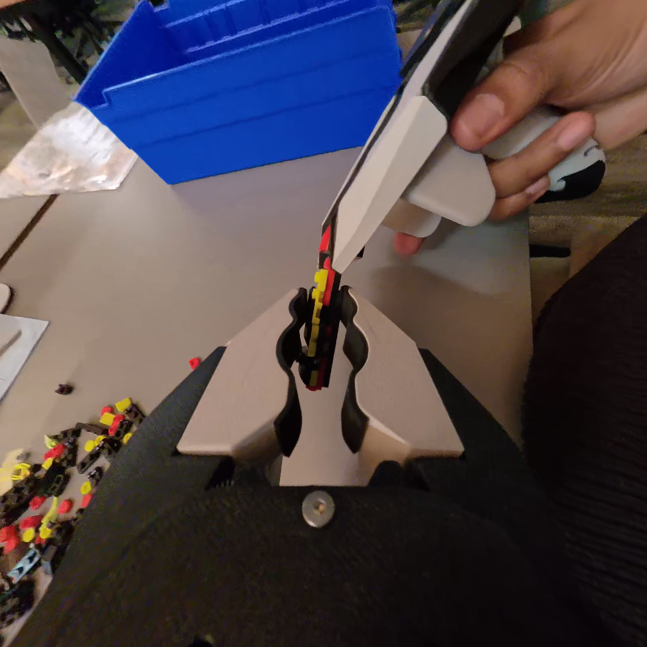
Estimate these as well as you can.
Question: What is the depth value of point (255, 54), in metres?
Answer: 0.211 metres

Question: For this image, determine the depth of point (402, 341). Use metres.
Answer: 0.099 metres

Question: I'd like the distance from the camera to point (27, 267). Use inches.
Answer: 13.3 inches

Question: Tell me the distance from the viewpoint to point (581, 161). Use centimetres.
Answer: 14.3 centimetres

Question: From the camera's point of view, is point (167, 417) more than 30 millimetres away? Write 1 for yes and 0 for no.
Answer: 1

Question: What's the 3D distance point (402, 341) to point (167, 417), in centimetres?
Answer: 7.7 centimetres

